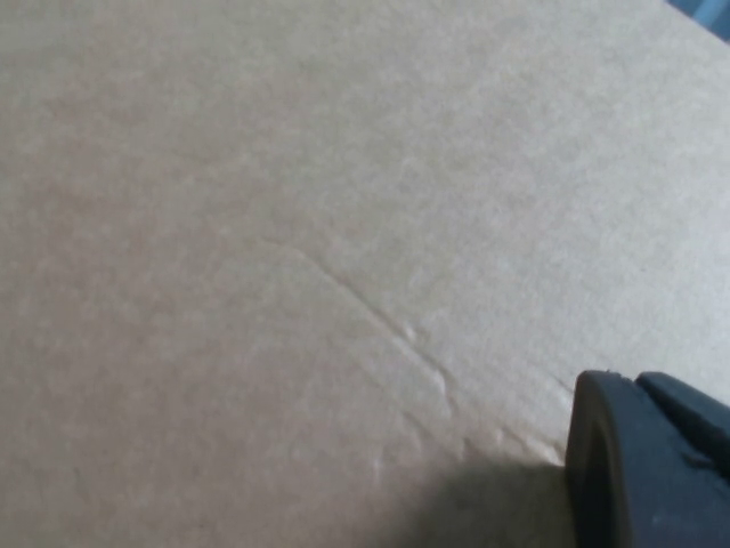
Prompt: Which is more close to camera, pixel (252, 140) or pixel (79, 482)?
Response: It's pixel (79, 482).

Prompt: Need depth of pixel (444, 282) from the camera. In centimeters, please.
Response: Looks like 13.7 cm.

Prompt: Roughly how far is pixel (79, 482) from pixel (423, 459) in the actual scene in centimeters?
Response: approx 5.4 cm

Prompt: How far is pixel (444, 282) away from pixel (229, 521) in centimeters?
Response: Around 6.1 cm.

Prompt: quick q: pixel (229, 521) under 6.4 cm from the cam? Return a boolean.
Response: False

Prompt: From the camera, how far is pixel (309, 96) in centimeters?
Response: Close to 15.6 cm.

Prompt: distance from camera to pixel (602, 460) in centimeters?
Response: Approximately 9.6 cm.

